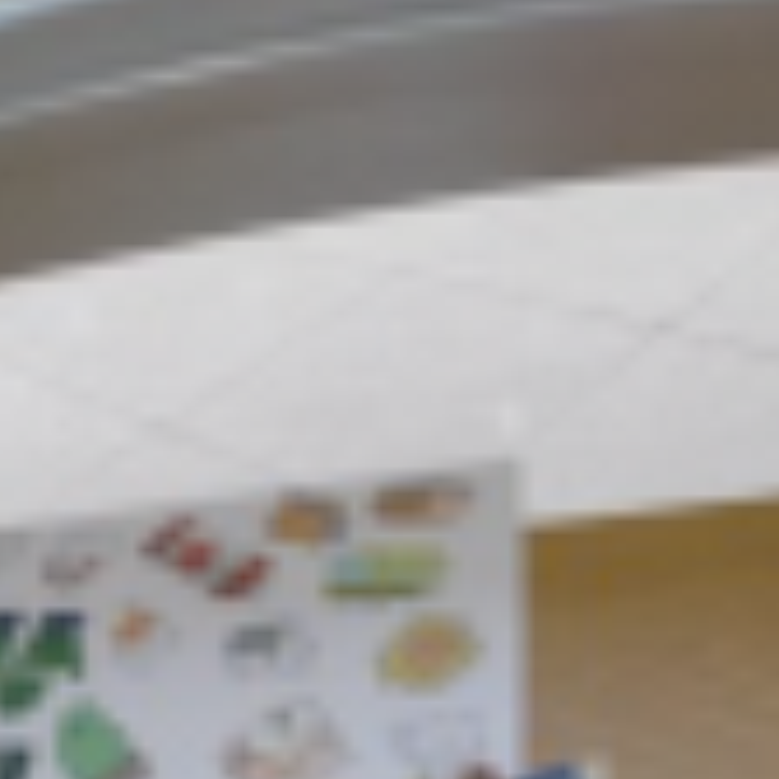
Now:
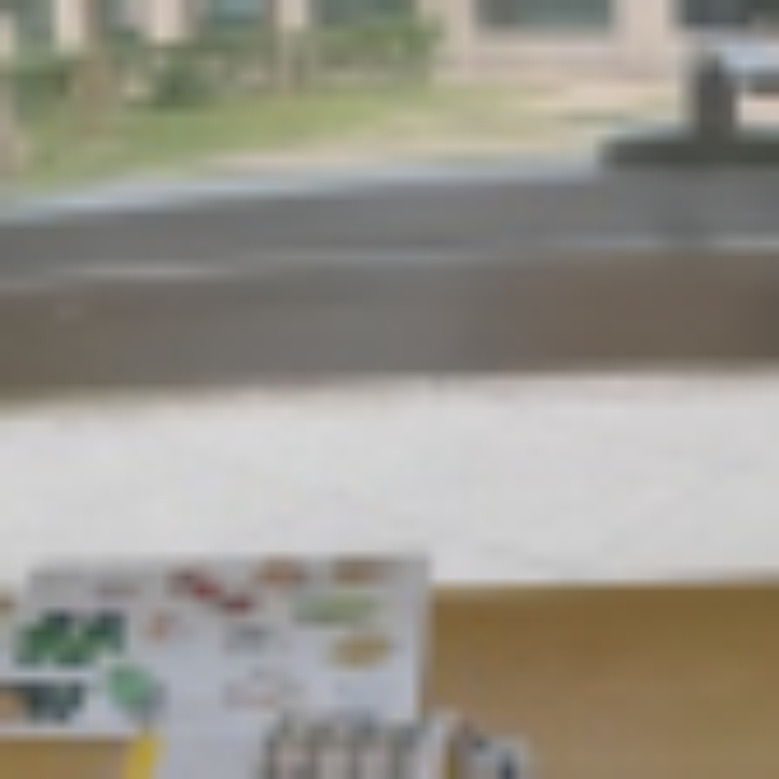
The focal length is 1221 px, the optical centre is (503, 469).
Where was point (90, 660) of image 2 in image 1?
[37, 698]
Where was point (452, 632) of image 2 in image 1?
[562, 605]
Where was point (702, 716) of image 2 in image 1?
out of view
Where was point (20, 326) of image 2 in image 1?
out of view
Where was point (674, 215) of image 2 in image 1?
out of view
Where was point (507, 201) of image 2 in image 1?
out of view
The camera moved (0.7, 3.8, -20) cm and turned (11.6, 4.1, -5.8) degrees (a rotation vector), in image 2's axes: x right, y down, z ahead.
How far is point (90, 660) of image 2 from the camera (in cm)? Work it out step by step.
Match in image 1: (37, 698)
Lens distortion: too large to triangulate
Depth ≈ 52.6 cm
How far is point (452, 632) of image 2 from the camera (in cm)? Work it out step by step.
Match in image 1: (562, 605)
Lens distortion: small
Corrected for the turn = (562, 605) rotated by (-11.6, -4.1, 5.8) degrees = (448, 865)
Parallax in y = 865 - 632 = 233 px
Pixels from centre = 865 - 469 = 396 px
Depth = (focal length * move down - pixels from centre * move ahead) / parallax = (1221 * 3.8 - 396 * (-20)) / 233 = (4639.8 - (-7920)) / 233 = 12559.8 / 233 = 53.9 cm
